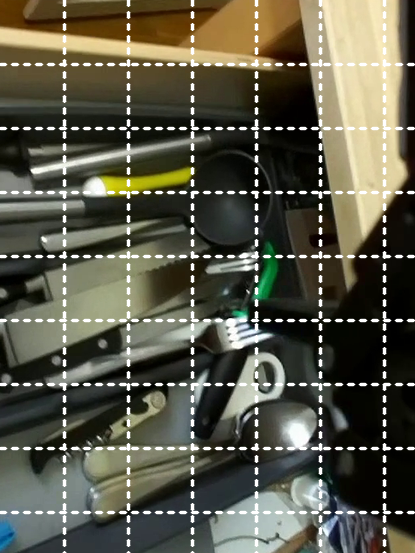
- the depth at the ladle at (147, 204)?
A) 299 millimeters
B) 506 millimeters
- B
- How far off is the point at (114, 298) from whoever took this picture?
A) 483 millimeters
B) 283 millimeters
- A
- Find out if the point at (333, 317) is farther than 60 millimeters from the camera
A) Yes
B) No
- A
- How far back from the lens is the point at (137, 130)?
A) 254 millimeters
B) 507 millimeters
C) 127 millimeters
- B
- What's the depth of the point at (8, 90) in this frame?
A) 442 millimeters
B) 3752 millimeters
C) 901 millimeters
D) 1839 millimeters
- A
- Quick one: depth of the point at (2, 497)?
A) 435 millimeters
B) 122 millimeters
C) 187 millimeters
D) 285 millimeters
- A
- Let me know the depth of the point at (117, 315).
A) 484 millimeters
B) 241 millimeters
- A
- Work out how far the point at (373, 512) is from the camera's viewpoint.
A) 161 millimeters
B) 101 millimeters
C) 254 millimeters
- B
